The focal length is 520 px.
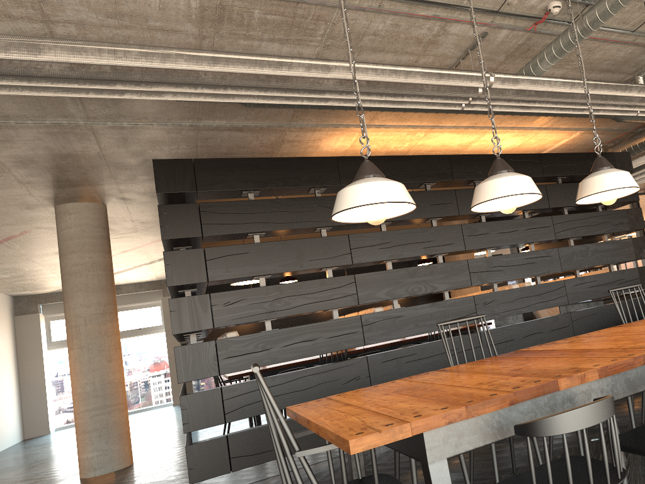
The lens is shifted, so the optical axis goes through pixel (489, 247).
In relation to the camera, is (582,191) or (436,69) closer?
(582,191)

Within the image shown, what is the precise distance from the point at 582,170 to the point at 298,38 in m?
3.93

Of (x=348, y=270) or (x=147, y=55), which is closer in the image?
(x=147, y=55)

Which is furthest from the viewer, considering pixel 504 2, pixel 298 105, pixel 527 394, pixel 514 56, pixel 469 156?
pixel 469 156

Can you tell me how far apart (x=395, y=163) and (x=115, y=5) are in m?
2.72

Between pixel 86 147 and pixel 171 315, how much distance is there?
187 centimetres

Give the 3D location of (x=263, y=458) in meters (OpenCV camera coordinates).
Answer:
(-1.84, 1.73, 4.31)

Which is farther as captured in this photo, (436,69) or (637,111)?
(637,111)

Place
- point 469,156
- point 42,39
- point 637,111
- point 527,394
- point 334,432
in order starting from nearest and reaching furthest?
1. point 334,432
2. point 527,394
3. point 42,39
4. point 637,111
5. point 469,156

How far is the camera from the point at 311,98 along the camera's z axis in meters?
3.73

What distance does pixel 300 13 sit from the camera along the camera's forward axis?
130 inches

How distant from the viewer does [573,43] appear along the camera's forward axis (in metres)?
3.82

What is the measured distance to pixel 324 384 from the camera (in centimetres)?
464

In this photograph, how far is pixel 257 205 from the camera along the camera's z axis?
4.63 meters

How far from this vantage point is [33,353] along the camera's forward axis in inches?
457

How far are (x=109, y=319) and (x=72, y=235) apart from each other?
3.47ft

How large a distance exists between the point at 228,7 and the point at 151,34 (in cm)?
56

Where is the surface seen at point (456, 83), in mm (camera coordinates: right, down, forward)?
(-239, -1192, 3815)

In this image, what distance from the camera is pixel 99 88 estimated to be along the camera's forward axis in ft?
9.98

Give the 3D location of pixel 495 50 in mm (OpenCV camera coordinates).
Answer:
(50, -1605, 4267)

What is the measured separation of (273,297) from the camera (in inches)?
180

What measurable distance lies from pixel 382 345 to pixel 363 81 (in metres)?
2.50

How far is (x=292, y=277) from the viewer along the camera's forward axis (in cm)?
570
